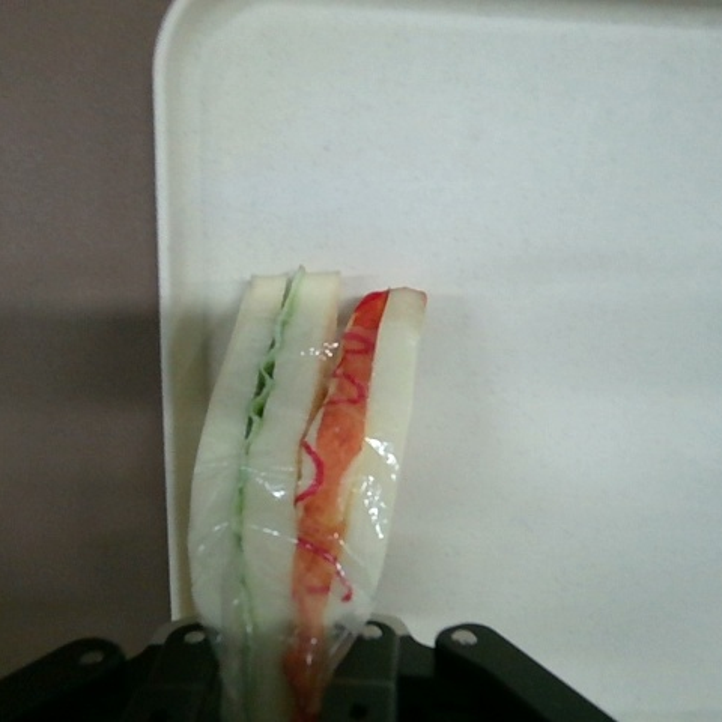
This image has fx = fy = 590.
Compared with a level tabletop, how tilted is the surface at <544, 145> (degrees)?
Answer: 0°
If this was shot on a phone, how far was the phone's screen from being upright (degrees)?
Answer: 81°
